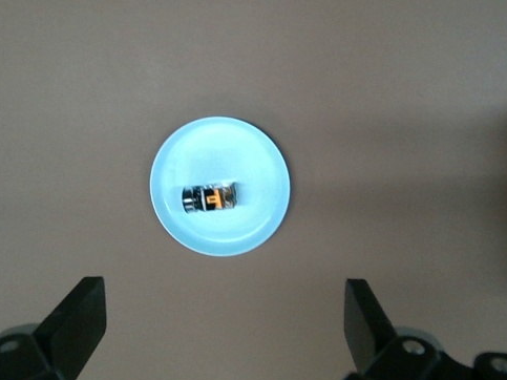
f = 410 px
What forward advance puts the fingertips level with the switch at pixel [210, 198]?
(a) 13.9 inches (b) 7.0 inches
a
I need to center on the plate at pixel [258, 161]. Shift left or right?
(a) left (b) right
b
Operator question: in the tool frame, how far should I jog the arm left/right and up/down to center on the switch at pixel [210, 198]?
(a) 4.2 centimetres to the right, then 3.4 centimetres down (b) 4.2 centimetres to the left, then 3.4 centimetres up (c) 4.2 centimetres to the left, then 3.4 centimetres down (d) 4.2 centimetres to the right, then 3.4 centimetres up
c
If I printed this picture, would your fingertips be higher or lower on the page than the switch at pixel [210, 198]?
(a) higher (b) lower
b
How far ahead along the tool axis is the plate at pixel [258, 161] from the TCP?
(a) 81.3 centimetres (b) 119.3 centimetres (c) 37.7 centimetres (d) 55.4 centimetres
c
